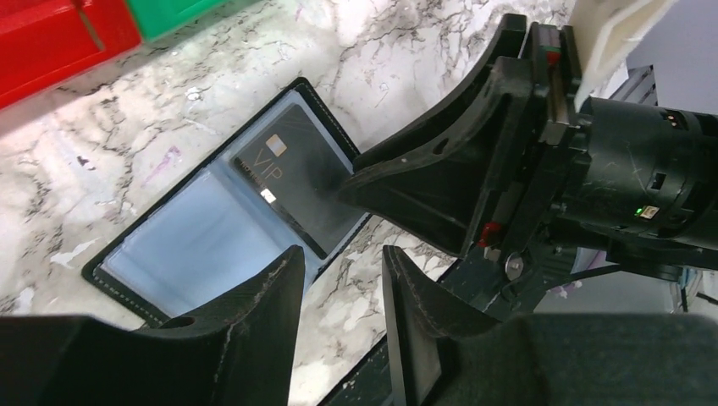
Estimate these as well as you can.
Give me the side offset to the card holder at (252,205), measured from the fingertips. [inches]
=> 2.2in left to line up with the card holder at (252,205).
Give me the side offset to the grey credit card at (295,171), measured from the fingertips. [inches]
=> 1.3in left to line up with the grey credit card at (295,171).
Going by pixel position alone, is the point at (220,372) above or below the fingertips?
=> In the photo, the point at (220,372) is below the fingertips.
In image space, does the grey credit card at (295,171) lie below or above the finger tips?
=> The grey credit card at (295,171) appears above the finger tips in the picture.
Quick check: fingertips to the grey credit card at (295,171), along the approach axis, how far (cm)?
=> Approximately 7.8cm.
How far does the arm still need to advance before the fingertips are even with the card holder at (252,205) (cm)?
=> Something like 5.4cm.
